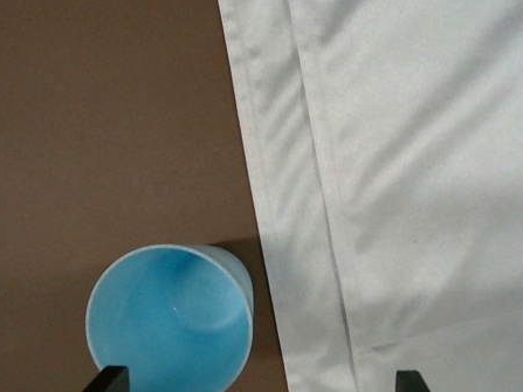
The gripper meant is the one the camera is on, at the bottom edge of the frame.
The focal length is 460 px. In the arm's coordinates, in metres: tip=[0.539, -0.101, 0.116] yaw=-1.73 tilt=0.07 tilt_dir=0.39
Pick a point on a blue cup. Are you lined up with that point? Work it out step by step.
Blue cup: at (169, 316)
Going straight down, the gripper lands at: (282, 314)
Offset right in the picture: about -0.070 m
Offset up in the picture: about 0.000 m
Picture right, in the arm's axes = (cos(yaw), sin(yaw)) = (cos(-1.73), sin(-1.73)) = (-0.159, -0.987)
Picture up, in the arm's axes = (-sin(yaw), cos(yaw)) = (0.987, -0.159)
Move = offset right * picture right + offset up * picture up = -0.070 * (-0.159, -0.987) + 0.000 * (0.987, -0.159) = (0.011, 0.069) m
Goal = tip + move = (0.539, -0.101) + (0.011, 0.069) = (0.550, -0.032) m
Distance to move = sqrt(0.011^2 + 0.069^2) = 0.070 m
Lined up (within 0.02 m)? 0.070 >= 0.02, so no
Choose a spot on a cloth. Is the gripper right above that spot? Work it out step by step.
Cloth: at (449, 96)
Going straight down, the gripper lands at: (282, 314)
Offset right in the picture: about 0.104 m
Offset up in the picture: about 0.131 m
Picture right, in the arm's axes = (cos(yaw), sin(yaw)) = (cos(-1.73), sin(-1.73)) = (-0.159, -0.987)
Picture up, in the arm's axes = (-sin(yaw), cos(yaw)) = (0.987, -0.159)
Move = offset right * picture right + offset up * picture up = 0.104 * (-0.159, -0.987) + 0.131 * (0.987, -0.159) = (0.113, -0.123) m
Goal = tip + move = (0.539, -0.101) + (0.113, -0.123) = (0.652, -0.224) m
Distance to move = sqrt(0.113^2 + (-0.123)^2) = 0.167 m
Lined up (within 0.02 m)? 0.167 >= 0.02, so no
